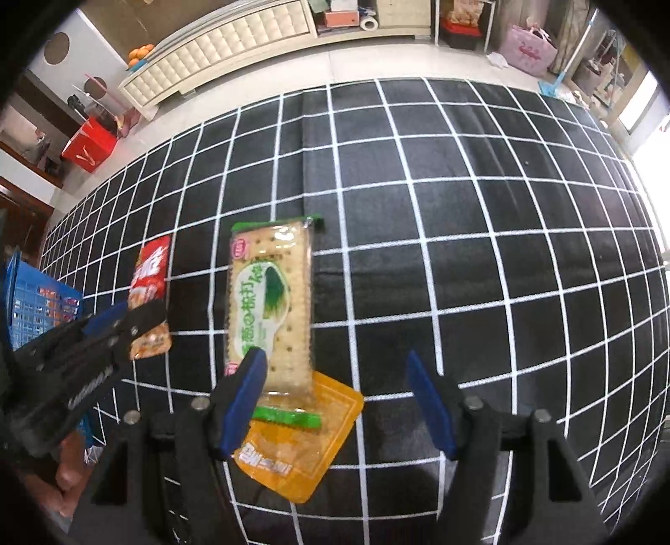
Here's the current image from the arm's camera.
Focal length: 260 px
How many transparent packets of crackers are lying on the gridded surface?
There is one transparent packet of crackers on the gridded surface.
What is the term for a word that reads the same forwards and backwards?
A palindrome
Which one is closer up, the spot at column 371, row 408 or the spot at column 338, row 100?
The spot at column 371, row 408.
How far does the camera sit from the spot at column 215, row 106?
Approximately 914 mm.
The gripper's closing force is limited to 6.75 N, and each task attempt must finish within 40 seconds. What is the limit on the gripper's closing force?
6.75 N
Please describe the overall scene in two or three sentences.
A wide-angle camera looks down on a dark surface marked with white grid lines, on which several food packets lie, including a clear packet of crackers resting partly on an orange pouch. Black gripper parts with blue tips are visible in the foreground, and a blue basket stands at the left. A light-coloured padded piece of furniture and assorted household items appear in the background.
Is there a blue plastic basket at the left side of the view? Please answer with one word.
Yes
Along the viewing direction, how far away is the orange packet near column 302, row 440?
Approximately 144 mm.
